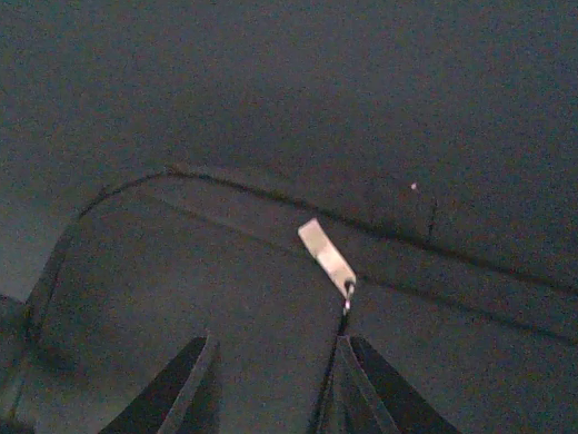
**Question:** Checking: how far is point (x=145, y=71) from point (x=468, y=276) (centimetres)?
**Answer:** 22.3 centimetres.

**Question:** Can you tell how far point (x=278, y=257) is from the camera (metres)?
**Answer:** 0.161 metres.

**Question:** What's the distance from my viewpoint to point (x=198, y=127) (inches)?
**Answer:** 10.4 inches.

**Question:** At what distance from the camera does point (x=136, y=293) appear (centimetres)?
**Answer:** 15.8 centimetres.

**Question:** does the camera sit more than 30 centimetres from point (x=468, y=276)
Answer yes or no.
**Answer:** No.

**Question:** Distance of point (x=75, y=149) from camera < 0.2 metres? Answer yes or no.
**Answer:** No.

